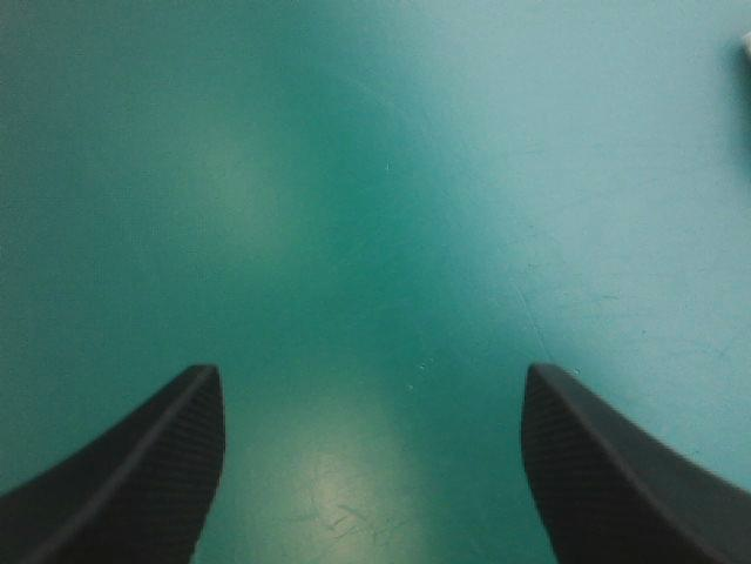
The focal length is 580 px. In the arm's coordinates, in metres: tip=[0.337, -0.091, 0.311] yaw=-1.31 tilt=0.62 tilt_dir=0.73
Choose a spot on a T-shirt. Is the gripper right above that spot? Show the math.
T-shirt: at (744, 45)
Where the gripper would land: (498, 373)
Offset right in the image ≈ 0.145 m
Offset up in the image ≈ 0.174 m
Image right, in the arm's axes = (cos(yaw), sin(yaw)) = (cos(-1.31), sin(-1.31)) = (0.258, -0.966)
Image up, in the arm's axes = (-sin(yaw), cos(yaw)) = (0.966, 0.258)
Move = offset right · image right + offset up · image up = 0.145 · (0.258, -0.966) + 0.174 · (0.966, 0.258) = (0.205, -0.095) m
New position = tip + move = (0.337, -0.091) + (0.205, -0.095) = (0.542, -0.186) m
Length of the move = √(0.205² + (-0.095)²) = 0.226 m
Lined up (within 0.02 m)? 0.226 ≥ 0.02, so no
